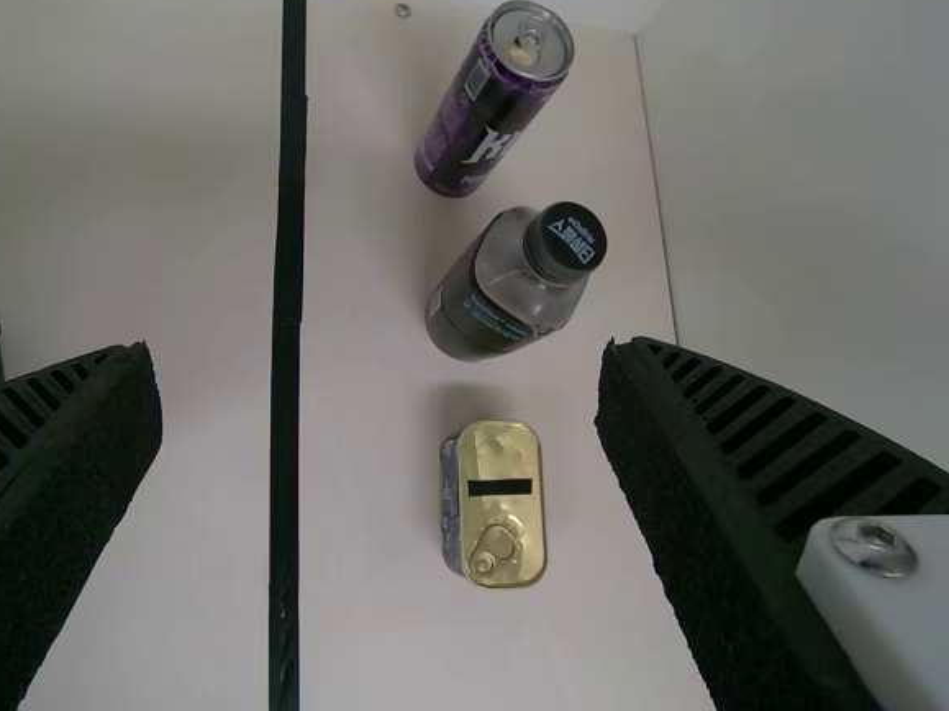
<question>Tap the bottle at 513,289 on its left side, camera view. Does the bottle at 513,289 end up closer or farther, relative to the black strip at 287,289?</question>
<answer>farther</answer>
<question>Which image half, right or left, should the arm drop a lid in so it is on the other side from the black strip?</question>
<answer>right</answer>
